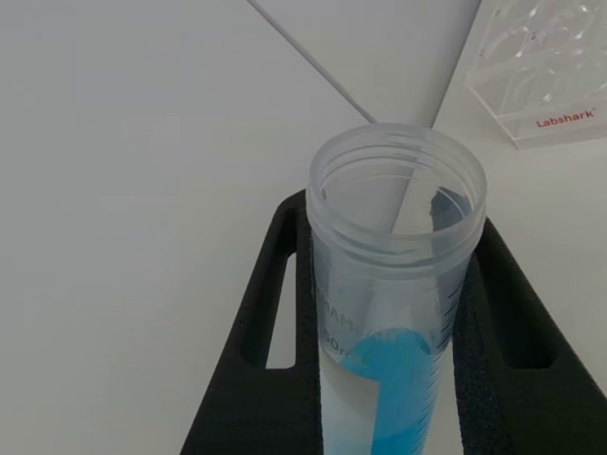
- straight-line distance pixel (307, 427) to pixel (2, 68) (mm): 279
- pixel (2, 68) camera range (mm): 276
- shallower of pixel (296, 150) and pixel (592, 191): pixel (592, 191)
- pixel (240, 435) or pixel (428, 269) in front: pixel (240, 435)
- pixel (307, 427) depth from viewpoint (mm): 70
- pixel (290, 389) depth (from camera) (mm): 75
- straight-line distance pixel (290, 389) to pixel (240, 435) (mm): 10
